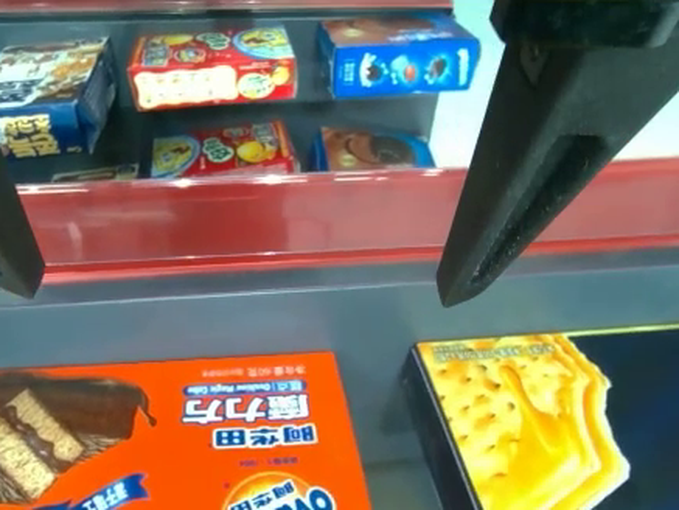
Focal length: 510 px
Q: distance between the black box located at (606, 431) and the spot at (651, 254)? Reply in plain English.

distance from the black box located at (606, 431) to the spot at (651, 254) is roughly 9.0 centimetres

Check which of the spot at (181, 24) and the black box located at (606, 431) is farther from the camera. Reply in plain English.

Of the spot at (181, 24) and the black box located at (606, 431), the one with the larger depth is the spot at (181, 24).

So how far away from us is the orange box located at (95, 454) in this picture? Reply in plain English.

The orange box located at (95, 454) lies at roughly 20.8 centimetres from the camera.

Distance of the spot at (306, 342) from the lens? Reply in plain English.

In camera coordinates, the spot at (306, 342) has a depth of 25.4 centimetres.

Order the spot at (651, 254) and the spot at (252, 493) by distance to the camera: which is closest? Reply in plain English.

Between the spot at (651, 254) and the spot at (252, 493), the one closer to the camera is the spot at (252, 493).

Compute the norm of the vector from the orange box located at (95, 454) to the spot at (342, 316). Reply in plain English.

The real-world distance between the orange box located at (95, 454) and the spot at (342, 316) is approximately 12.5 centimetres.

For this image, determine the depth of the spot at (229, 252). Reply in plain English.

The spot at (229, 252) has a depth from the camera of 21.7 centimetres.

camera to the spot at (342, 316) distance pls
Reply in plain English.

In camera coordinates, the spot at (342, 316) has a depth of 24.6 centimetres.

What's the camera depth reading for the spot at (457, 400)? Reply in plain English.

From the lens, the spot at (457, 400) is about 24.5 centimetres away.

